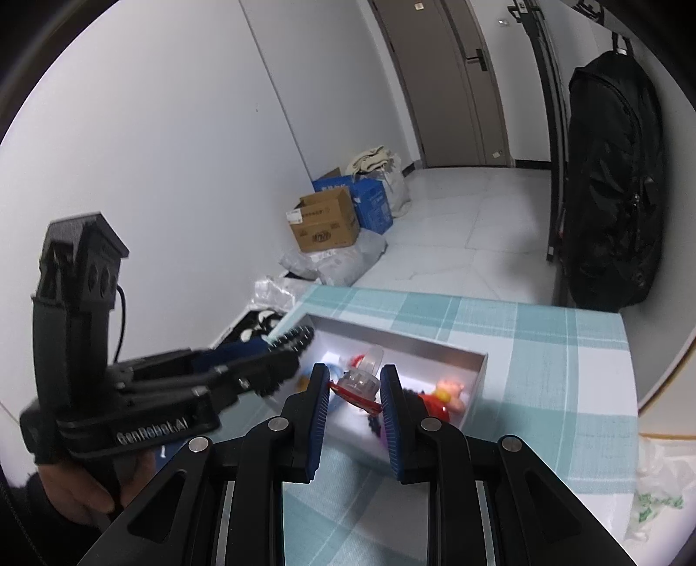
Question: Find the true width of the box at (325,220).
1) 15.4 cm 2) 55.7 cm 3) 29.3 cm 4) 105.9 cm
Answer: 3

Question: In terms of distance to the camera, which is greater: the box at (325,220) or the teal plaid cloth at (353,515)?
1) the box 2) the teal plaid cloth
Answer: 1

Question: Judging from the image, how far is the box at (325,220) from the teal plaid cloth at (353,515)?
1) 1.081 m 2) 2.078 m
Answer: 1

